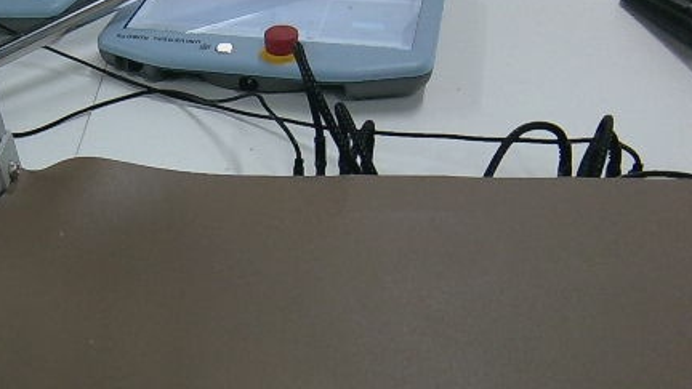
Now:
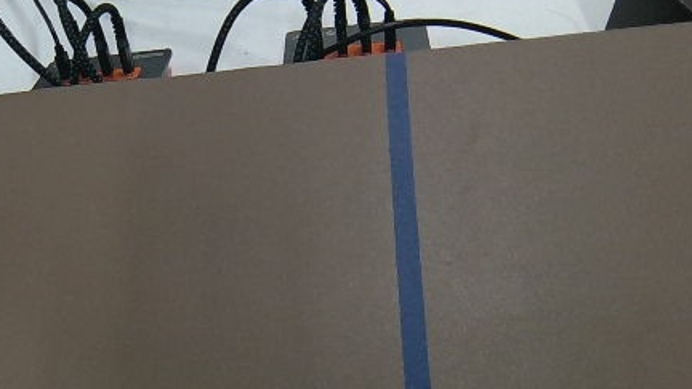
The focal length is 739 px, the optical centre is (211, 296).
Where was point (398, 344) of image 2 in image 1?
out of view
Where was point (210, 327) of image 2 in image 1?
out of view
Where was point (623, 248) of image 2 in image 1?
out of view
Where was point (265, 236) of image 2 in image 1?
[647, 324]
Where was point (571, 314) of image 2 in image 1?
out of view
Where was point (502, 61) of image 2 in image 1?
out of view
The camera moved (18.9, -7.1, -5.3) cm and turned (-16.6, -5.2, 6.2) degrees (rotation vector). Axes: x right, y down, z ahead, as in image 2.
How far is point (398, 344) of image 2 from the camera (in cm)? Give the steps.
Match in image 1: out of view, so can't triangulate
Depth: about 30.8 cm
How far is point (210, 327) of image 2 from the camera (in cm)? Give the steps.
Match in image 1: out of view, so can't triangulate
Depth: about 32.8 cm
